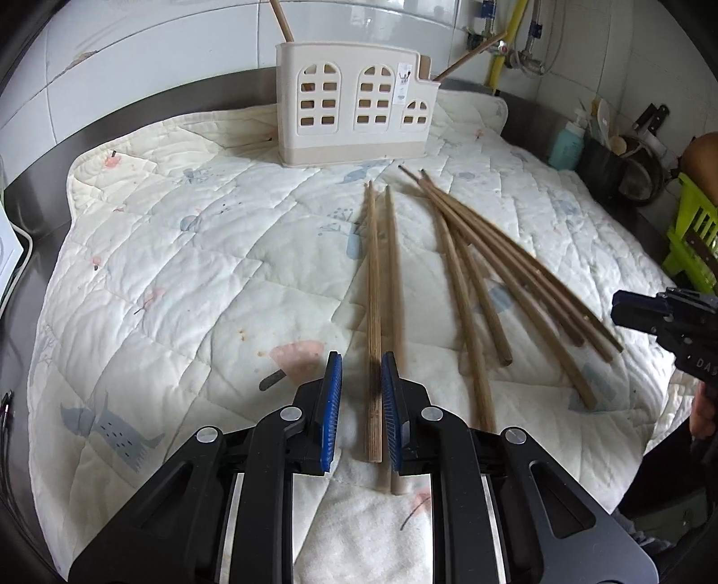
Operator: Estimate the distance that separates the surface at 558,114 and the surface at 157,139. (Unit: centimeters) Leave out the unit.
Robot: 80.7
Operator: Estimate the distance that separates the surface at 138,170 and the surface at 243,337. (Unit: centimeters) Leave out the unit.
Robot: 30.6
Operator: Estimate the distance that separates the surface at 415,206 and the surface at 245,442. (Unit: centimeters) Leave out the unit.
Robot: 22.2
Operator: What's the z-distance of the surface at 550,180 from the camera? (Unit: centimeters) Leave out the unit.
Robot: 35.0
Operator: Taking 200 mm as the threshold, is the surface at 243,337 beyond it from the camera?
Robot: no
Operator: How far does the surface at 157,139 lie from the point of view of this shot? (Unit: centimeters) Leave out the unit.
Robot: 23.7
